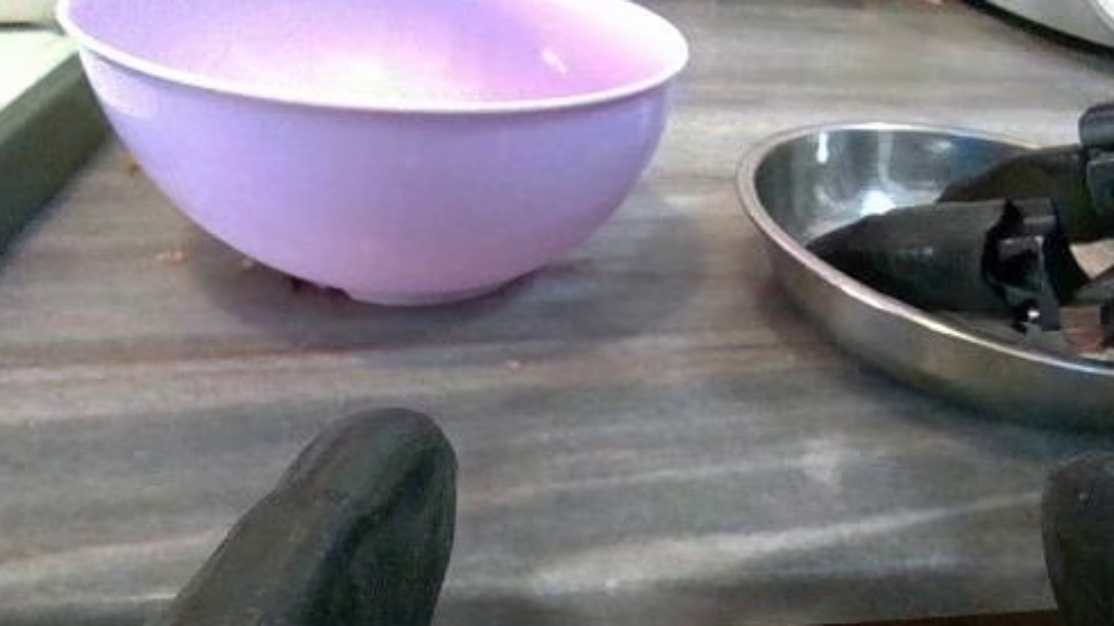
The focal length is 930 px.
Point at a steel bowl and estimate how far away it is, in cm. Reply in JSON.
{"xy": [951, 336], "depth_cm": 20.9}
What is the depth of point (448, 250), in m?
0.208
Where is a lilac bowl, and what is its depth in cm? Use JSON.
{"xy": [373, 123], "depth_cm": 17.5}
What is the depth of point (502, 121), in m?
0.181
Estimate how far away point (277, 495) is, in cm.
7.8
